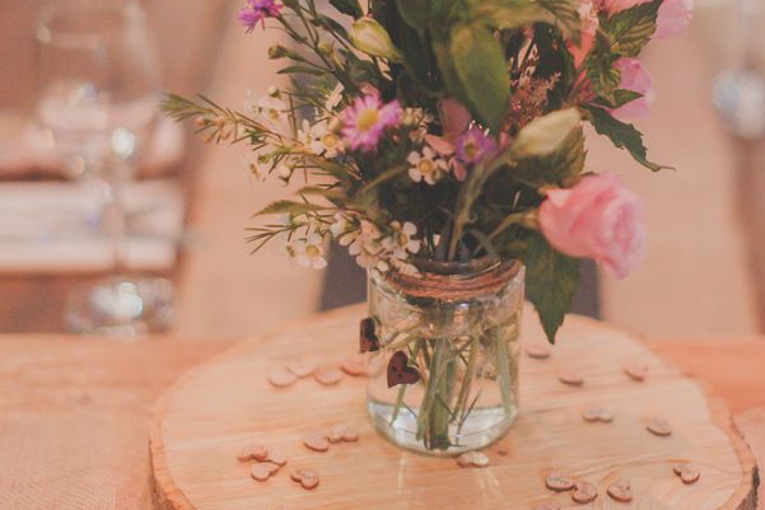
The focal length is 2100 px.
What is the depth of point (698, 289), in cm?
144.3
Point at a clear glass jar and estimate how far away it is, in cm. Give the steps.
Location: (446, 355)
Edge pixels: (428, 452), (461, 266)
Apparent size = sqrt((461 - 428)^2 + (452 - 266)^2) = 189 px
Real size: about 9.4 cm
Distance from the camera = focal length * real size / apparent size = 2100 * 9.4 / 189 = 104.4 cm
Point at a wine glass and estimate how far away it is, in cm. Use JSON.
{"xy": [102, 141], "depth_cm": 133.9}
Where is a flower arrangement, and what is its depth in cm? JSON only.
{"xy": [456, 71], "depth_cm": 94.2}
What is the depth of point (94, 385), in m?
1.20
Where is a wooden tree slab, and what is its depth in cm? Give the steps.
Location: (456, 496)
Edge pixels: (155, 481), (751, 501)
Apparent size = sqrt((751 - 155)^2 + (501 - 481)^2) = 596 px
Real size: about 29.9 cm
Distance from the camera = focal length * real size / apparent size = 2100 * 29.9 / 596 = 105.4 cm
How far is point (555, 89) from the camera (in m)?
0.99
